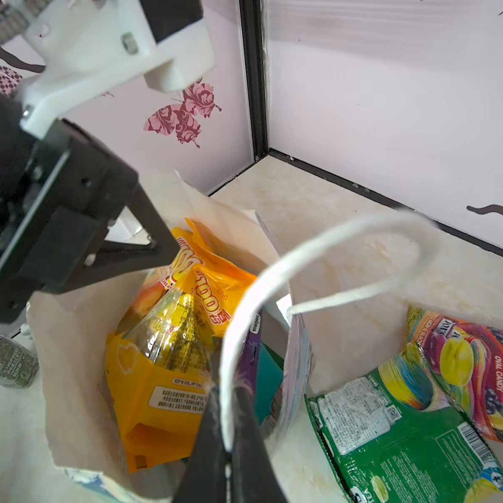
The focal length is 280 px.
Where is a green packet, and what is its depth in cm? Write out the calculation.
Location: (402, 453)
Edge pixels: (337, 481), (466, 420)
Apparent size = sqrt((466 - 337)^2 + (481 - 420)^2) = 143 px
Real size ≈ 13.8 cm
Depth = focal length * real size / apparent size = 280 * 13.8 / 143 = 27.0 cm
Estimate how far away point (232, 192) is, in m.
0.641
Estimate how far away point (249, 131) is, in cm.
72.7
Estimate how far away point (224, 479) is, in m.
0.060
